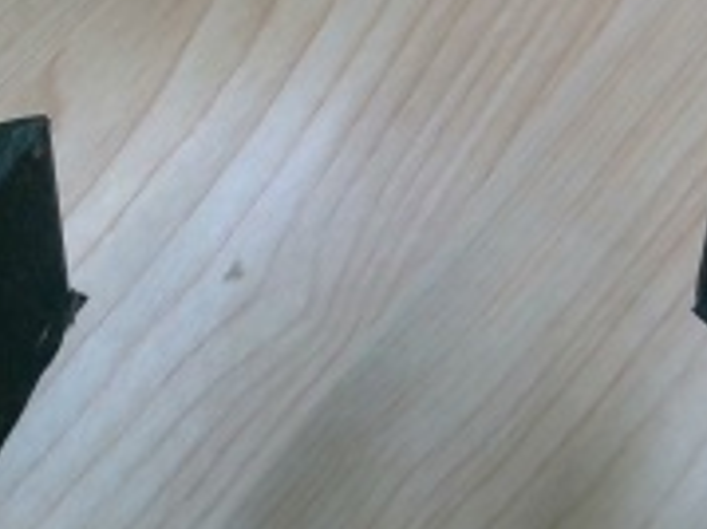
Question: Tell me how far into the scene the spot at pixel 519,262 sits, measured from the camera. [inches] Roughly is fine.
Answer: approximately 6in

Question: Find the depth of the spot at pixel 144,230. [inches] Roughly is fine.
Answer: approximately 6in

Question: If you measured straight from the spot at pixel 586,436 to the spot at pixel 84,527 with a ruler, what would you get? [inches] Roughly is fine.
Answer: approximately 3in

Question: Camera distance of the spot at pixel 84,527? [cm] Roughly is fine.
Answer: approximately 15cm

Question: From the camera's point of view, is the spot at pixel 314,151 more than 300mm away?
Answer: nope

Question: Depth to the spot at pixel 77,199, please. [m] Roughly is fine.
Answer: approximately 0.17m

